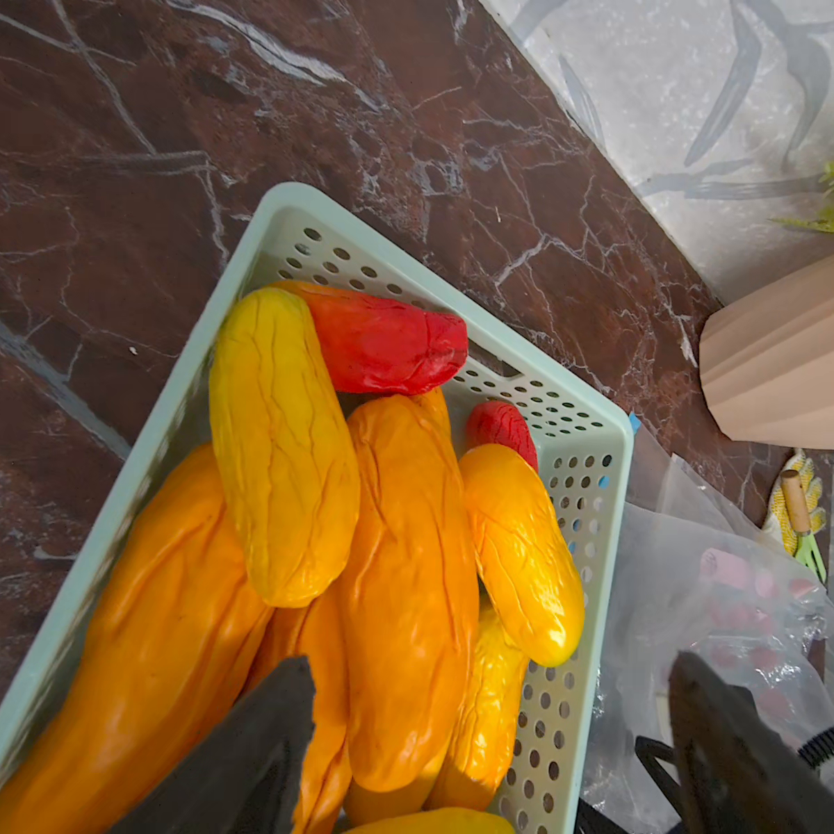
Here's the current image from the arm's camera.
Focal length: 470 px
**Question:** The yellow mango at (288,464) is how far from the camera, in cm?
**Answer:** Approx. 17.6 cm

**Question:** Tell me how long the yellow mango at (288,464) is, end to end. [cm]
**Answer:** Approx. 11.3 cm

